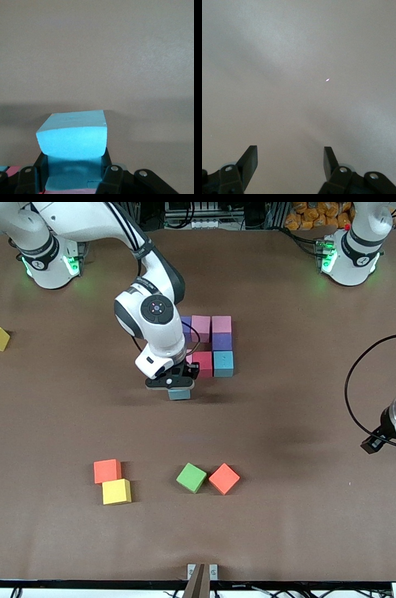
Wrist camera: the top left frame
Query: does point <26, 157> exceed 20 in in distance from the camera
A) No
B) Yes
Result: A
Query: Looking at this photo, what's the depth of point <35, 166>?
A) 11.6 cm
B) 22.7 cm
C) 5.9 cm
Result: A
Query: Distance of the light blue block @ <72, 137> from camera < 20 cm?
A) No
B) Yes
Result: B
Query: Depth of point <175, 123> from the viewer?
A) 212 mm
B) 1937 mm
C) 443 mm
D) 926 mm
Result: A
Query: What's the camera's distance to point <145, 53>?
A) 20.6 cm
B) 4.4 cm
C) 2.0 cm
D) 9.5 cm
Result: A
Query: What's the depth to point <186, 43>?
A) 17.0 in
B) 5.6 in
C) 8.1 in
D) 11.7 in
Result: C
